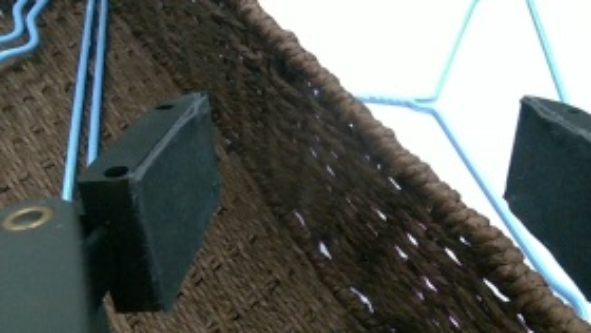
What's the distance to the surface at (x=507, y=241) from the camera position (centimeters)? approx. 11.8 cm
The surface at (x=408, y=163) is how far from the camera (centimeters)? approx. 13.3 cm
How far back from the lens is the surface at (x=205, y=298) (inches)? approx. 8.8 in
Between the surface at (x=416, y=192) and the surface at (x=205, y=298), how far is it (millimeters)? approx. 132 mm
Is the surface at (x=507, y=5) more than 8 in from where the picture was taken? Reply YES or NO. YES
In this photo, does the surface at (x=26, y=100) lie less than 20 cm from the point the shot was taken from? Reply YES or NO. NO
